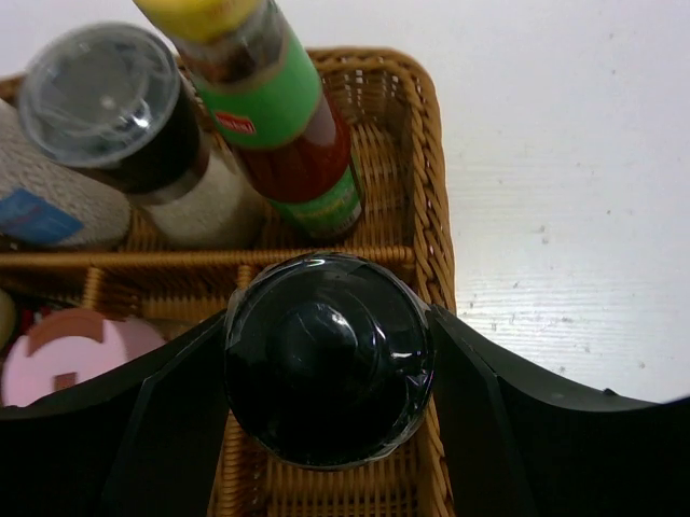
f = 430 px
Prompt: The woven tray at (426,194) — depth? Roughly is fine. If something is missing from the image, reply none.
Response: 0.22 m

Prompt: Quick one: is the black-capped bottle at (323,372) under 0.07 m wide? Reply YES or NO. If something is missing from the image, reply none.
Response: YES

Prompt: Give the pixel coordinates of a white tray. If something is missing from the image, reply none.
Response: none

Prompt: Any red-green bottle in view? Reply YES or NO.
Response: YES

